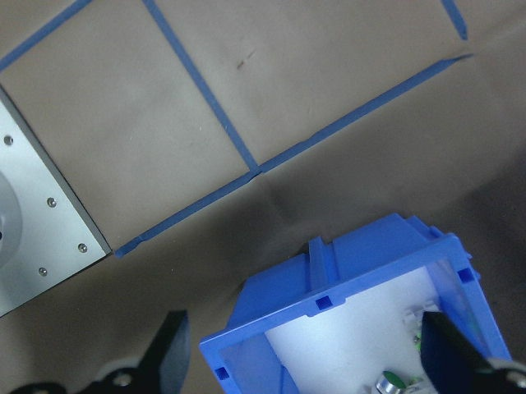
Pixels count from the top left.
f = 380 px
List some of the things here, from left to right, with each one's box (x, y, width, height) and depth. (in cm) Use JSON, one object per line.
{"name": "silver metal plate", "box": [0, 89, 110, 227], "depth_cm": 42.9}
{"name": "blue plastic bin", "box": [200, 214, 310, 180], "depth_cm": 26.7}

